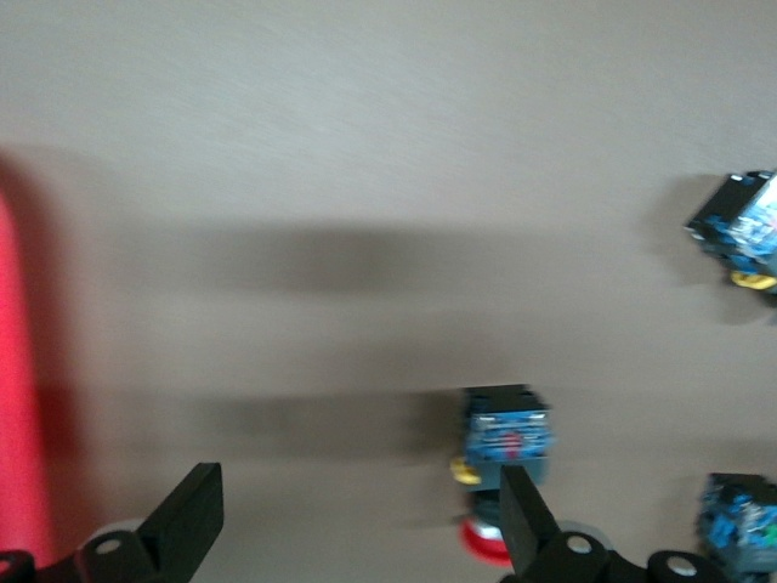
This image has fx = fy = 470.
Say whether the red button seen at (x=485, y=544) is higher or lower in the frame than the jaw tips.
lower

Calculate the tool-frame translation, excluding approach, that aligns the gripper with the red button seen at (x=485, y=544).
right: 54 mm / down: 59 mm

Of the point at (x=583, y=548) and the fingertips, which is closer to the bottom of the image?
the point at (x=583, y=548)

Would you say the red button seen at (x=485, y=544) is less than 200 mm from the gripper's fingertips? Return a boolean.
true

